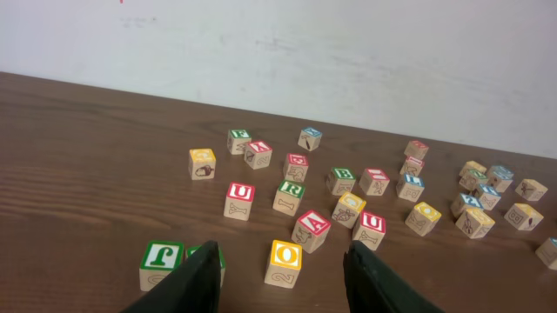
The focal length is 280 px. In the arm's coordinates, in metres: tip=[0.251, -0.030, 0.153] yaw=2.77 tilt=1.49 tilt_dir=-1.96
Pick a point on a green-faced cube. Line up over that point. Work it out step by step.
Green-faced cube: at (341, 178)
Spot straight below the gripper: below the picture
Error right in the picture ≈ 0.122 m
Error up in the picture ≈ 0.269 m
Picture right, in the arm's axes = (cos(yaw), sin(yaw)) = (cos(2.77), sin(2.77)) = (-0.932, 0.363)
Picture up, in the arm's axes = (-sin(yaw), cos(yaw)) = (-0.363, -0.932)
Move = error right * picture right + error up * picture up = 0.122 * (-0.932, 0.363) + 0.269 * (-0.363, -0.932) = (-0.211, -0.206) m
Target = tip + move = (0.251, -0.030) + (-0.211, -0.206) = (0.040, -0.236) m
Distance to move = sqrt((-0.211)^2 + (-0.206)^2) = 0.295 m
Lined up before the move (within 0.02 m)? 0.295 >= 0.02, so no
